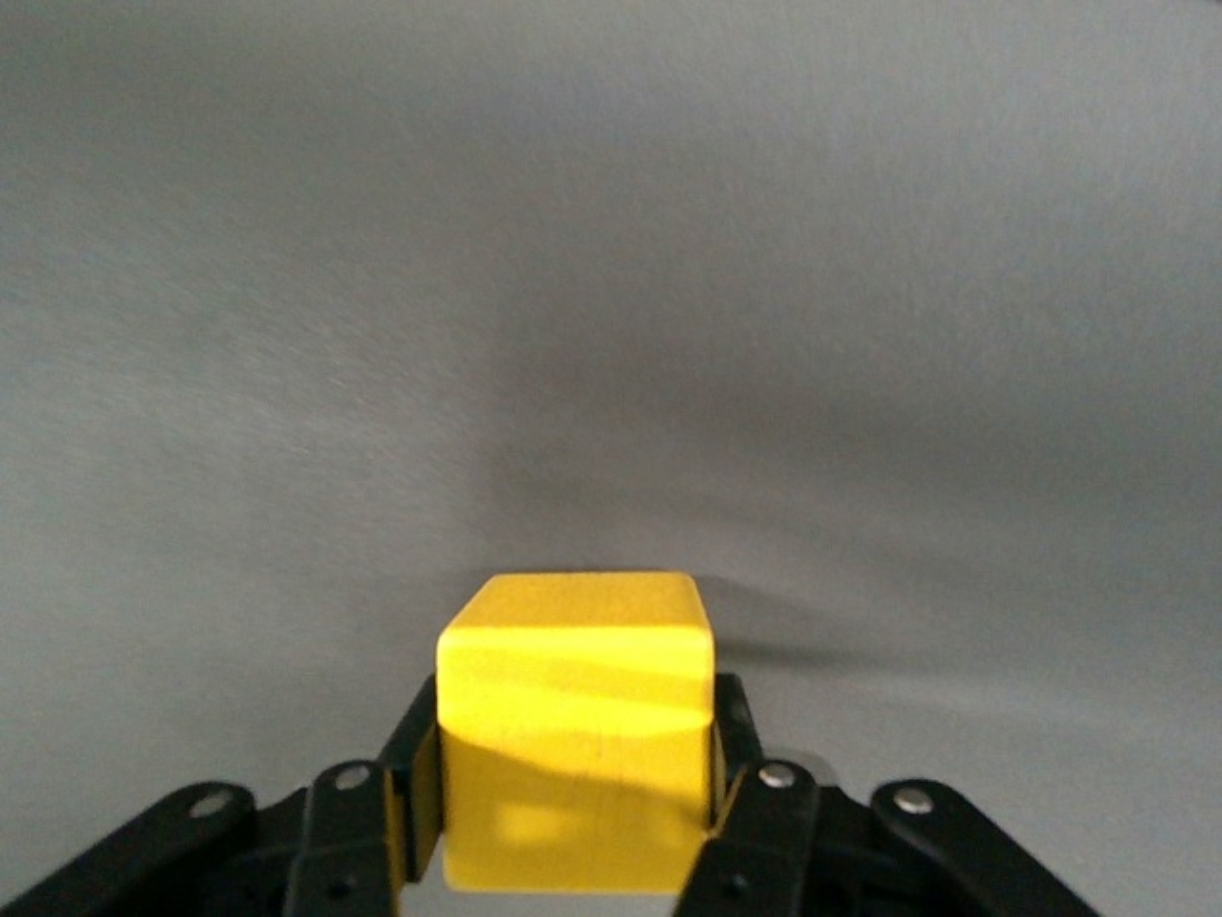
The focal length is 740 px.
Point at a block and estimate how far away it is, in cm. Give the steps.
Position in the image: (573, 705)
Edges: (442, 732), (715, 732)
Size in pixels = 715 - 442 = 273 px
Physical size: about 4.9 cm
Depth = focal length * physical size / size in pixels = 740 * 4.9 / 273 = 13.3 cm
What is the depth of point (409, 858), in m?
0.13
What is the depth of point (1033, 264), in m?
0.19
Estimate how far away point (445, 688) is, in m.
0.13
